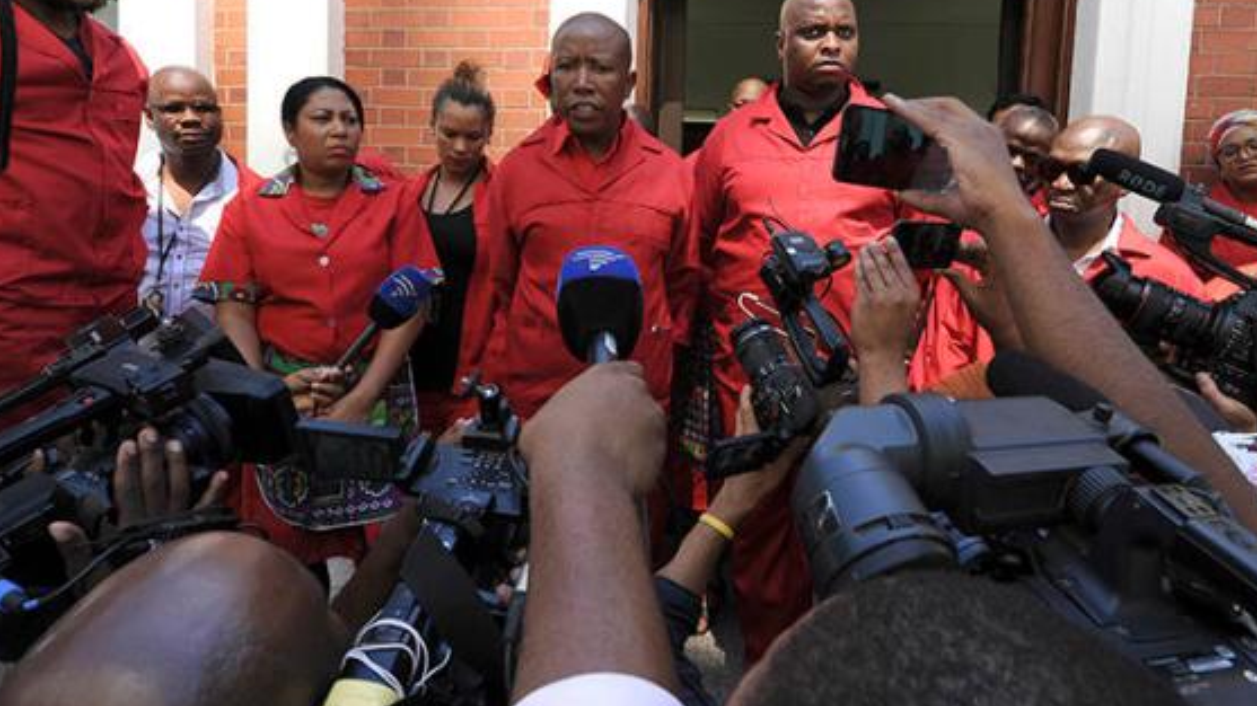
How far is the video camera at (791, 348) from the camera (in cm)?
130.8
